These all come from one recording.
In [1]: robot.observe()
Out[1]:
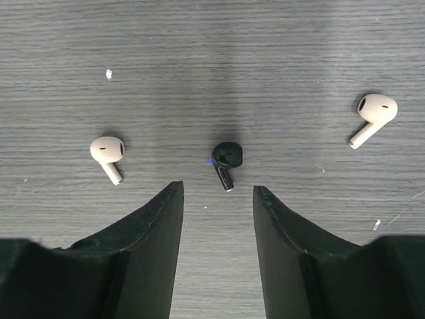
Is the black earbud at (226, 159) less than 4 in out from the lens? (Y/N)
N
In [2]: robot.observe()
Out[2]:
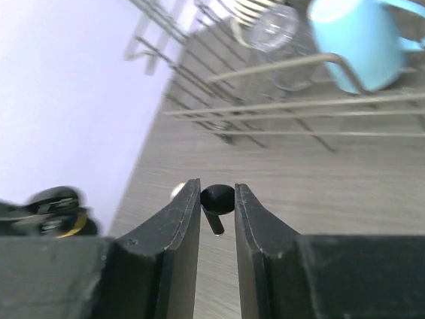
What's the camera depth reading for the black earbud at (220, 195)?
The black earbud at (220, 195) sits 5.8 in from the camera.
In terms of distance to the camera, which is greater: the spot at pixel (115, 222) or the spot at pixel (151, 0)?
Depth comparison of the spot at pixel (115, 222) and the spot at pixel (151, 0): the farther is the spot at pixel (151, 0).
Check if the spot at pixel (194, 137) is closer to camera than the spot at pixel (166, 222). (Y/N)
N
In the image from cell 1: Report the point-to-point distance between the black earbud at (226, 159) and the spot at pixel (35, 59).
The actual distance between the black earbud at (226, 159) and the spot at pixel (35, 59) is close to 4.6 in.
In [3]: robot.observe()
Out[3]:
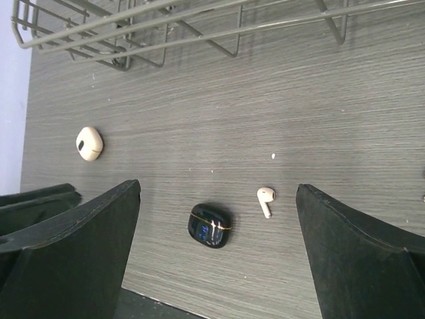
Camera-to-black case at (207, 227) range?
The black case at (207, 227) has a depth from the camera of 12.8 in.
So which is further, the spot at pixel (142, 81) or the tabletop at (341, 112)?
From the camera's viewpoint, the farther of the spot at pixel (142, 81) and the tabletop at (341, 112) is the spot at pixel (142, 81).
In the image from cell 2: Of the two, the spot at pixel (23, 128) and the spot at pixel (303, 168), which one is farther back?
Out of the spot at pixel (23, 128) and the spot at pixel (303, 168), the one further from the camera is the spot at pixel (23, 128).
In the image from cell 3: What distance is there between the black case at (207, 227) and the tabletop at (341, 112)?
From the black case at (207, 227) to the tabletop at (341, 112) it is 7.2 in.
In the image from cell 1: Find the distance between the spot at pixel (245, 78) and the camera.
The depth of the spot at pixel (245, 78) is 6.1 in.
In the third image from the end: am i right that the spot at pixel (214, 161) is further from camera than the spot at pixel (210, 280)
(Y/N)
N
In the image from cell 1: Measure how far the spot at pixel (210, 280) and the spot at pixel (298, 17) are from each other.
A straight line from the spot at pixel (210, 280) to the spot at pixel (298, 17) would be 7.0 in long.
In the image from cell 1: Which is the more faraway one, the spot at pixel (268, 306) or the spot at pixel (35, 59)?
Between the spot at pixel (268, 306) and the spot at pixel (35, 59), the greater distance from the camera belongs to the spot at pixel (35, 59).
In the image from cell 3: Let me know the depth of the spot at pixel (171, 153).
The spot at pixel (171, 153) appears at a camera distance of 15.6 in.
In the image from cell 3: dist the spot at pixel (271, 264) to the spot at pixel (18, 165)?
The estimated distance from the spot at pixel (18, 165) to the spot at pixel (271, 264) is 25.4 in.
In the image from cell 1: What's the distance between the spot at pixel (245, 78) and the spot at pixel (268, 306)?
Straight-line distance, the spot at pixel (245, 78) to the spot at pixel (268, 306): 4.3 in.
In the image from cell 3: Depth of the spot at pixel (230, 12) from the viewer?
The spot at pixel (230, 12) sits 13.9 in from the camera.
